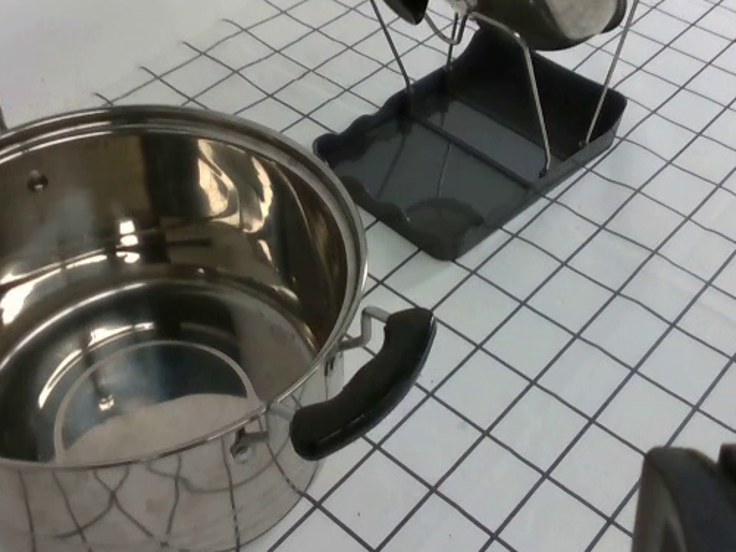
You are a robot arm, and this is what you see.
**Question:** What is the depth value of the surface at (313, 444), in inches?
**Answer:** 12.8 in

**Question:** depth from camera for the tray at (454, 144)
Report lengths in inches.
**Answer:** 27.8 in

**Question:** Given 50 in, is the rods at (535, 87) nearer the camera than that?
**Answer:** Yep

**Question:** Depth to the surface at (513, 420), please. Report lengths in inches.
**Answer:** 20.7 in

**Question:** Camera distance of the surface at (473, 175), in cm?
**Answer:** 68.1 cm

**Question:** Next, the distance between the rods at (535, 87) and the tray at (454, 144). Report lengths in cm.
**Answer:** 7.6 cm

